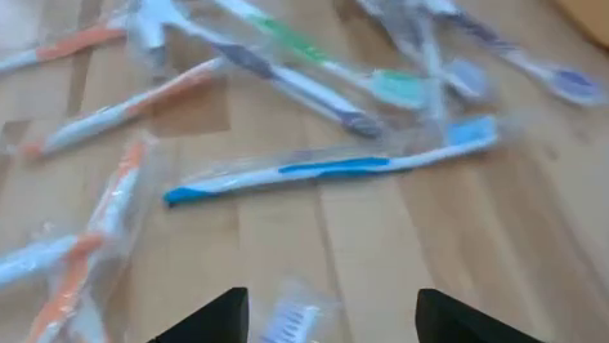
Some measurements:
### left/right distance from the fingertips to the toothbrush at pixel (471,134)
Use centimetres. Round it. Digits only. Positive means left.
-9

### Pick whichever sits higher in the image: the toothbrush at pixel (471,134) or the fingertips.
the toothbrush at pixel (471,134)

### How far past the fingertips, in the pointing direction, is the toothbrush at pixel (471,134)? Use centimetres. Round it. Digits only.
14

